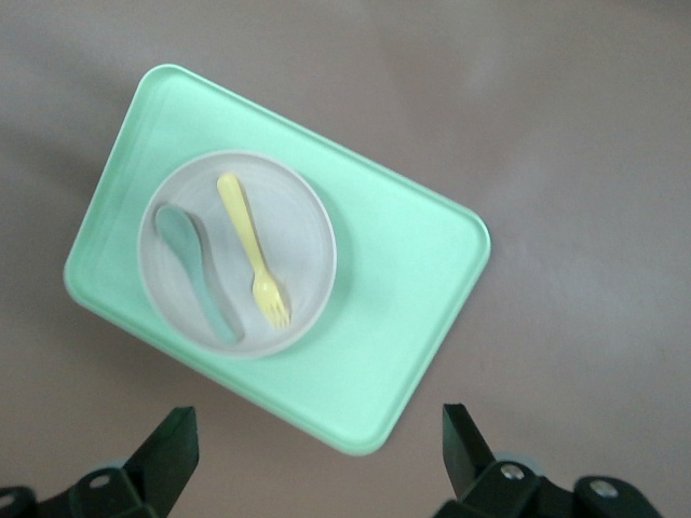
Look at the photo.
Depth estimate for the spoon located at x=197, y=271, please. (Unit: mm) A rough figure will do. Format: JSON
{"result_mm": 414}
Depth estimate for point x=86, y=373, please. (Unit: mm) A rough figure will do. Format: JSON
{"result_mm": 456}
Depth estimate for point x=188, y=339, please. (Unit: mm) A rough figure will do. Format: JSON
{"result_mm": 417}
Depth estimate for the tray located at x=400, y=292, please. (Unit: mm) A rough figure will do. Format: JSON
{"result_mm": 403}
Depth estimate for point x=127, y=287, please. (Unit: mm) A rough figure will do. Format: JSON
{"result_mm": 435}
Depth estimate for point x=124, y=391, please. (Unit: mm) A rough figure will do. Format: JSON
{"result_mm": 453}
